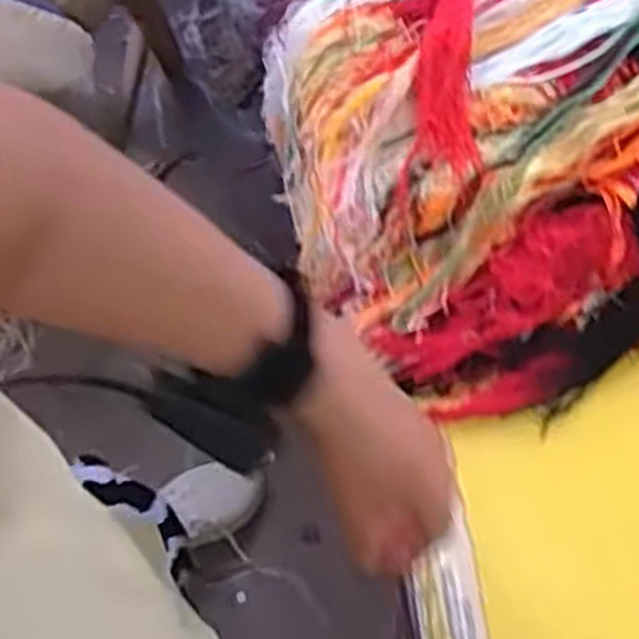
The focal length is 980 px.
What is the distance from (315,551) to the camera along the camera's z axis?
1316 millimetres

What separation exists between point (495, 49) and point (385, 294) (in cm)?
19.5

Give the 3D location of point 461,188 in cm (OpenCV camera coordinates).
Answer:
(10.1, -9.3, 67.9)

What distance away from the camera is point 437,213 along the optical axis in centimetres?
68.1

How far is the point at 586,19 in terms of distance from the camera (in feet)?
2.27

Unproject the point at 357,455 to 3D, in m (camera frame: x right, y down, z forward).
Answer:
(0.020, 0.069, 0.504)

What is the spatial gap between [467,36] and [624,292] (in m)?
0.22

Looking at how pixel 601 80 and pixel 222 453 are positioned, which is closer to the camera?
pixel 222 453

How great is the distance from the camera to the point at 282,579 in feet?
4.22

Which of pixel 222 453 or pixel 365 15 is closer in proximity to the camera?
pixel 222 453

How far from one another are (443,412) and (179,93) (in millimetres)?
903

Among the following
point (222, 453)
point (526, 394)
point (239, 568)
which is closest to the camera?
point (222, 453)

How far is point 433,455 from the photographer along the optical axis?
536mm

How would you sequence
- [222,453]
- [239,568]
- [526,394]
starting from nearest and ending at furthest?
[222,453] → [526,394] → [239,568]

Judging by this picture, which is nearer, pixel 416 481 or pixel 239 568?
pixel 416 481

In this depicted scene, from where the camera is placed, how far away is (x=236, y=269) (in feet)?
1.46

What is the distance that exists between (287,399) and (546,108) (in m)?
0.34

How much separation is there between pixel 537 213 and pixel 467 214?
0.194 feet

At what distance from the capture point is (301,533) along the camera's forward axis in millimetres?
1325

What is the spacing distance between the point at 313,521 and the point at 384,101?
0.77m

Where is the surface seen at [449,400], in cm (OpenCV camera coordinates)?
(9.2, 5.7, 68.4)

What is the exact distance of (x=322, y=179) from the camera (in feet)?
2.32

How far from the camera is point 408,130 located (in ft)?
2.26
